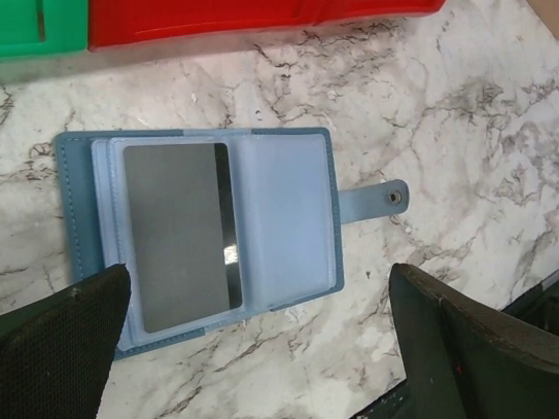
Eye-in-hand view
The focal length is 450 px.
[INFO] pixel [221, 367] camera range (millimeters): 239
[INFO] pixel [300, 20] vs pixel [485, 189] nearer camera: pixel [300, 20]
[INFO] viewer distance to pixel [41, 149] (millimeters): 186
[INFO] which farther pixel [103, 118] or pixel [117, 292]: pixel [103, 118]
